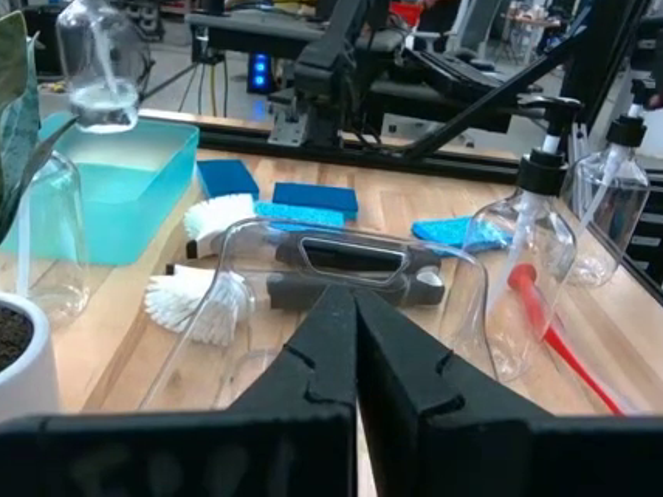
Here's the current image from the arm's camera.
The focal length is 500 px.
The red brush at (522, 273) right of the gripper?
Yes.
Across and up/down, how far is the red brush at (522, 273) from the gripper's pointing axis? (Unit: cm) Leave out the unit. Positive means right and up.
[13.8, -10.0]
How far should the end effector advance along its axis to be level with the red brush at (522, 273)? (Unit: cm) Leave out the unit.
22.6
